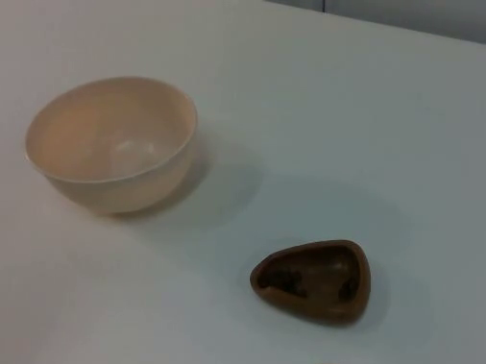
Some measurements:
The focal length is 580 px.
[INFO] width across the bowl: 140 mm
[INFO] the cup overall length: 95 mm
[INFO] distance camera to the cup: 474 mm
